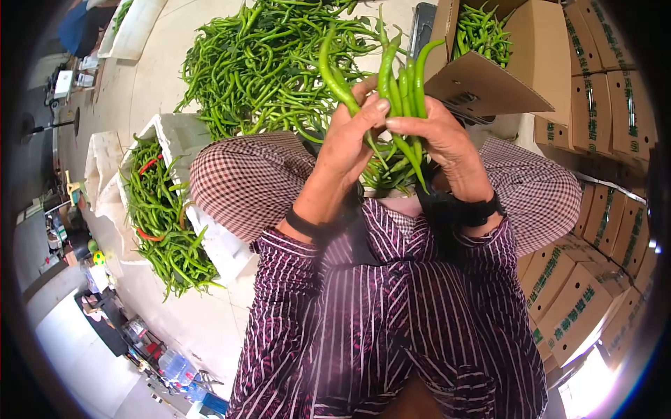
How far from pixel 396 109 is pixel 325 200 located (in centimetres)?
14.8

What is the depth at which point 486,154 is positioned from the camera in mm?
393

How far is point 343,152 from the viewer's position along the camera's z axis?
0.788ft

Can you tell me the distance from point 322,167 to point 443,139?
5.84 inches

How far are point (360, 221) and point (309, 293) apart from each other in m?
0.150

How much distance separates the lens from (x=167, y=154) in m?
0.473

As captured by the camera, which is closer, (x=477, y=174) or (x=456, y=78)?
(x=477, y=174)

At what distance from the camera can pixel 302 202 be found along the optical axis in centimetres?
28.0

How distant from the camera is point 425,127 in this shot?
0.220 m

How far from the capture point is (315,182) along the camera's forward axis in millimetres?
267

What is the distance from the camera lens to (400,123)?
0.770 ft

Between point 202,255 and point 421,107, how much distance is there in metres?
0.708

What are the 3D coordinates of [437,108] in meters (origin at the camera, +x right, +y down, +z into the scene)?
(0.127, -0.112, 0.231)

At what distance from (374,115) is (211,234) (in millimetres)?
578

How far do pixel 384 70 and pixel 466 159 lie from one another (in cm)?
14.7

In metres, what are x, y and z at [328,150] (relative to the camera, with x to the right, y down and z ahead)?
(-0.009, -0.055, 0.245)

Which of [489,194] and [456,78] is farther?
[456,78]

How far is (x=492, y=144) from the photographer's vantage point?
0.390 meters

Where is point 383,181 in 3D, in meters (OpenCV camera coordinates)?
(0.142, -0.049, 0.647)

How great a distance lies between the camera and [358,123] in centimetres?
22.7
